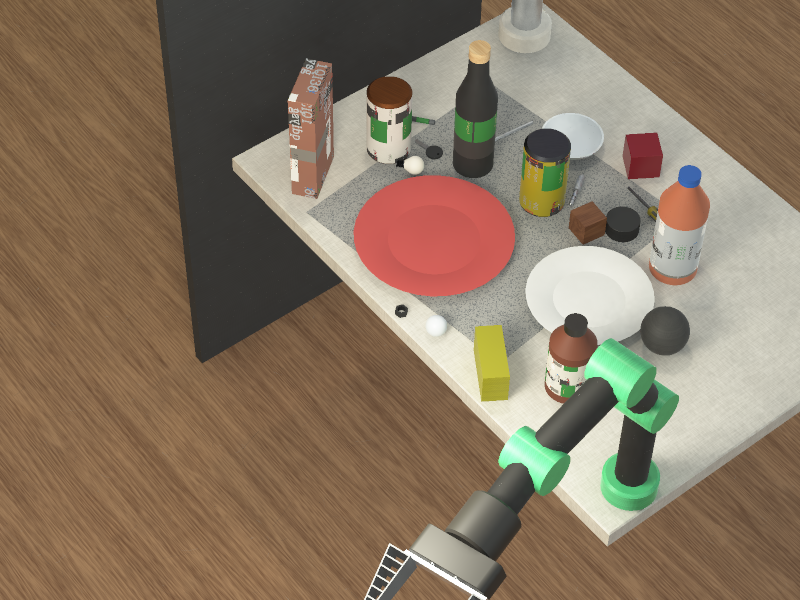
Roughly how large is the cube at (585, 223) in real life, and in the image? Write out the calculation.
Physical span ≈ 5.2 cm
Edges: (571, 230), (604, 215)
Span in pixels = √((604 - 571)² + (230 - 215)²) = 36 px
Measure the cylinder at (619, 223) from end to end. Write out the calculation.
Physical span ≈ 4.8 cm
Edges: (606, 222), (639, 225)
Span in pixels = √((639 - 606)² + (225 - 222)²) = 33 px
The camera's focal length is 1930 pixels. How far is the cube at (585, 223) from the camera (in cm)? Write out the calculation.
Distance from the camera = focal length × physical span / span in pixels = 1930 × 5.2 / 36 = 278.8 cm
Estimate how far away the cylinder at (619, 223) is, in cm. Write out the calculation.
Distance from the camera = focal length × physical span / span in pixels = 1930 × 4.8 / 33 = 280.7 cm
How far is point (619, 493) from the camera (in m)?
2.438
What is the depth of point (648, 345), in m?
2.594
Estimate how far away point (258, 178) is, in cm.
282.2
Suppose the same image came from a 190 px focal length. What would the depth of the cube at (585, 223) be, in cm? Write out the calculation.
Distance from the camera = focal length × physical span / span in pixels = 190 × 5.2 / 36 = 27.4 cm
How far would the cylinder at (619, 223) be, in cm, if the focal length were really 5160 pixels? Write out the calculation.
Distance from the camera = focal length × physical span / span in pixels = 5160 × 4.8 / 33 = 750.5 cm
